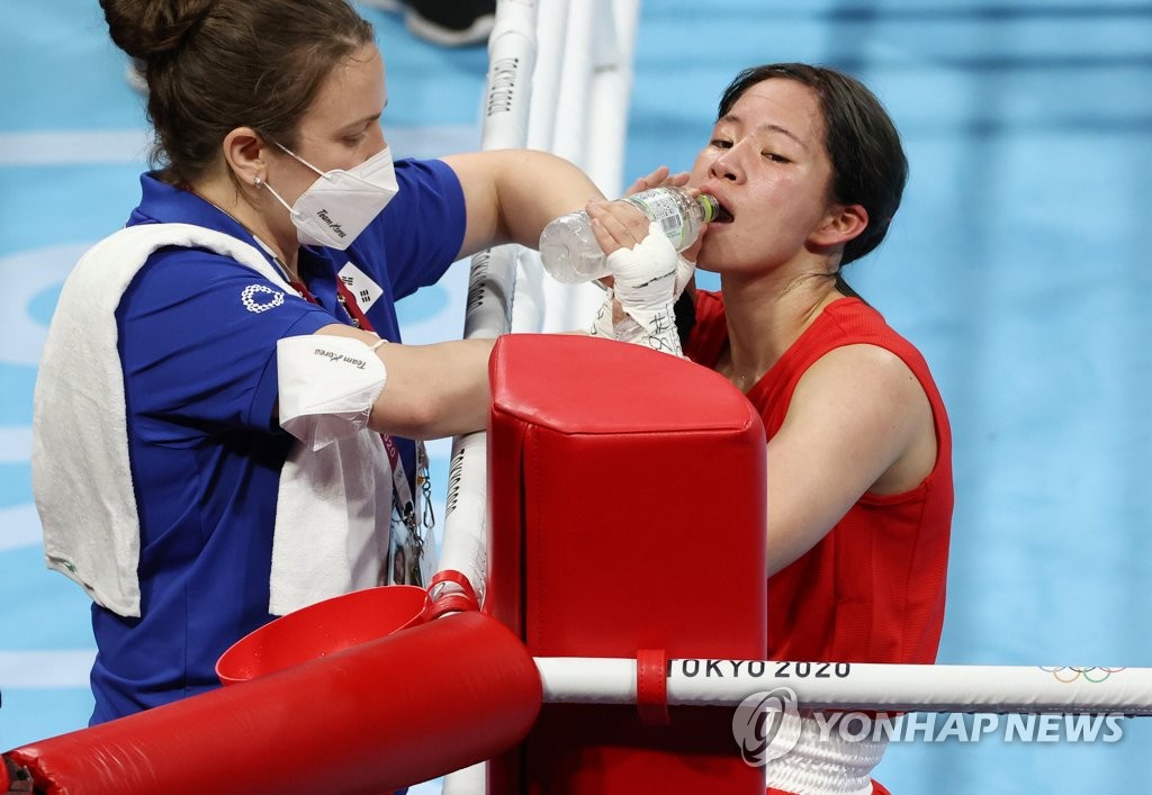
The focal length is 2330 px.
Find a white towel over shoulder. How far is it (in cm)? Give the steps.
Position in the image: (101, 449)
Edge pixels: (46, 344), (361, 587)
Apparent size = √((361 - 46)² + (587 - 344)²) = 398 px
Physical size ≈ 40.8 cm
Depth = focal length · physical size / apparent size = 2330 · 40.8 / 398 = 238.9 cm
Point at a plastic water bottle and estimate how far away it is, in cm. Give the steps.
Position in the image: (584, 249)
Edge pixels: (540, 261), (716, 200)
Apparent size = √((716 - 540)² + (261 - 200)²) = 186 px
Physical size ≈ 21.5 cm
Depth = focal length · physical size / apparent size = 2330 · 21.5 / 186 = 269.3 cm
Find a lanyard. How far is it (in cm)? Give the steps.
Position in the image: (395, 461)
Edge pixels: (273, 255), (421, 583)
Apparent size = √((421 - 273)² + (583 - 255)²) = 360 px
Physical size ≈ 40.1 cm
Depth = focal length · physical size / apparent size = 2330 · 40.1 / 360 = 259.5 cm
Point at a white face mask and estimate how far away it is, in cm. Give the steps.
Position in the image: (341, 200)
Edge pixels: (296, 227), (394, 170)
Apparent size = √((394 - 296)² + (227 - 170)²) = 113 px
Physical size ≈ 12.4 cm
Depth = focal length · physical size / apparent size = 2330 · 12.4 / 113 = 255.7 cm
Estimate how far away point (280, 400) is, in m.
2.299
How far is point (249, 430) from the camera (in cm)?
239.2
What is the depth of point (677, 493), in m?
1.777
